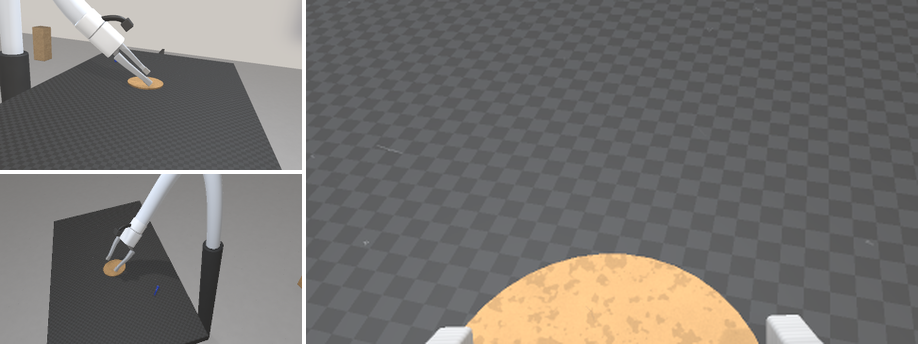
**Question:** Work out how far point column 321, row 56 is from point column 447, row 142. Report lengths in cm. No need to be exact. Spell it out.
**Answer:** Twelve centimetres

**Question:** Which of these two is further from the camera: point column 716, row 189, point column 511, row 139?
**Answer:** Point column 511, row 139

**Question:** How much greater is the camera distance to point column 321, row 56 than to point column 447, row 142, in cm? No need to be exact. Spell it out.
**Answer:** Six centimetres

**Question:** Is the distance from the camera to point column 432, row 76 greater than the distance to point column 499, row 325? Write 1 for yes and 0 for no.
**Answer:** 1

